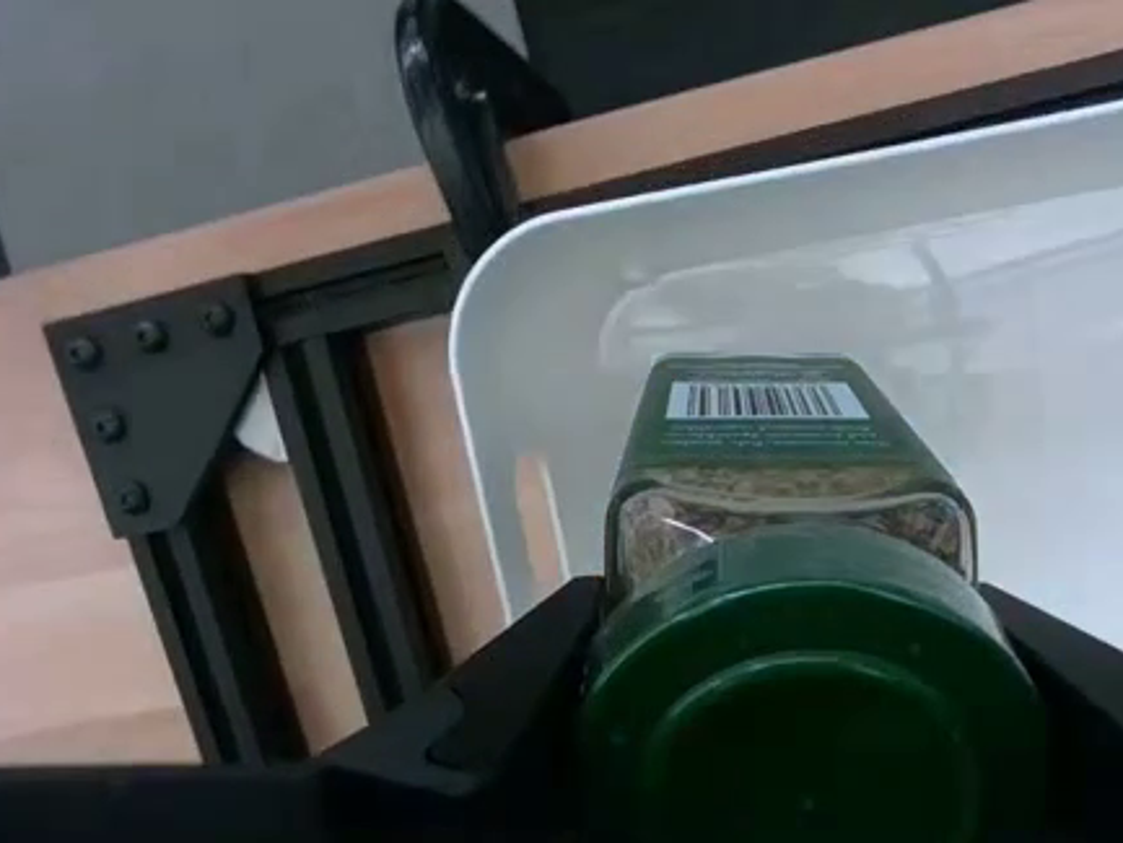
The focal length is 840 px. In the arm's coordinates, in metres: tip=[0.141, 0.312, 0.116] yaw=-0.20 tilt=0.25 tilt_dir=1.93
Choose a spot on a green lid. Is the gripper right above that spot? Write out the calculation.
Green lid: at (800, 680)
Where the gripper would land: (757, 621)
Offset right in the image ≈ 0.006 m
Offset up in the image ≈ 0.006 m, ignoring height (the point only appears below the landing spot because of the viewpoint)
Image right, in the arm's axes = (cos(yaw), sin(yaw)) = (cos(-0.20), sin(-0.20)) = (0.980, -0.199)
Image up, in the arm's axes = (-sin(yaw), cos(yaw)) = (0.199, 0.980)
Move = offset right * image right + offset up * image up = 0.006 * (0.980, -0.199) + 0.006 * (0.199, 0.980) = (0.007, 0.005) m
Target = tip + move = (0.141, 0.312) + (0.007, 0.005) = (0.148, 0.317) m
Distance to move = sqrt(0.007^2 + 0.005^2) = 0.009 m
Lined up (within 0.02 m)? 0.009 < 0.02, so yes
